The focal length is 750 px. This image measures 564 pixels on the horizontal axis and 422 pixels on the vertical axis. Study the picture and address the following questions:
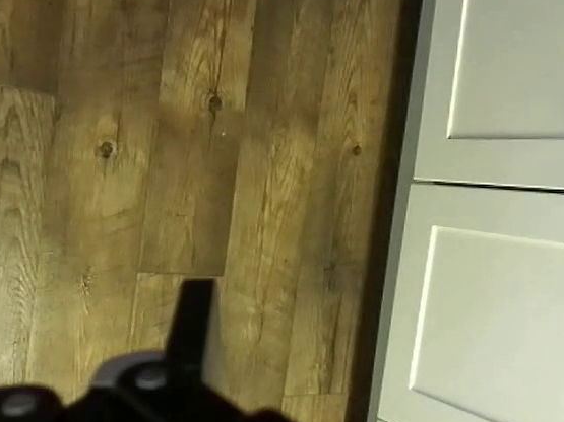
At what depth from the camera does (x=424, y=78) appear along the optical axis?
1366mm

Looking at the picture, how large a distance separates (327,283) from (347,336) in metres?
0.117

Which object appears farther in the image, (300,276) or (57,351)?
(300,276)

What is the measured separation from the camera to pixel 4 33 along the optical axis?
3.359 feet

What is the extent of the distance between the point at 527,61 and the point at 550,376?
18.56 inches

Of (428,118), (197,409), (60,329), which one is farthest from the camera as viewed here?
(428,118)

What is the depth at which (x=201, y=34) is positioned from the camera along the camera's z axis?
1.189m

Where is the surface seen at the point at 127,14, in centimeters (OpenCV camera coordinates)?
(-22.9, -29.1, 111.8)

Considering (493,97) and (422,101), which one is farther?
(422,101)

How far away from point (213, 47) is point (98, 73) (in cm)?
20.0

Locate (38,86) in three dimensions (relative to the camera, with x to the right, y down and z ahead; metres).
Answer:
(-0.341, -0.174, 1.054)

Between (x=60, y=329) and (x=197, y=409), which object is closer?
(x=197, y=409)

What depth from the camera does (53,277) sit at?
1092 millimetres

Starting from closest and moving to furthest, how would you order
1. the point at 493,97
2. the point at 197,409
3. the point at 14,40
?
the point at 197,409 → the point at 14,40 → the point at 493,97

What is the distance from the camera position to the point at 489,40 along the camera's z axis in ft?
3.973

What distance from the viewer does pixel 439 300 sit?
1.244 metres

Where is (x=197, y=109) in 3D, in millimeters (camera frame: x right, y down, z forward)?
(-134, -162, 1195)

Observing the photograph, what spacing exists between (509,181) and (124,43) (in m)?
0.616

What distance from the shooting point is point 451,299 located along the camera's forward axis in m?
1.222

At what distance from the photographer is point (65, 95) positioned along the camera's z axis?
107.7cm

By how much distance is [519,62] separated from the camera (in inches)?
45.28

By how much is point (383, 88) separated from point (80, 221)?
0.627 metres

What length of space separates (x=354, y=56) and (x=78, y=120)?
0.528m
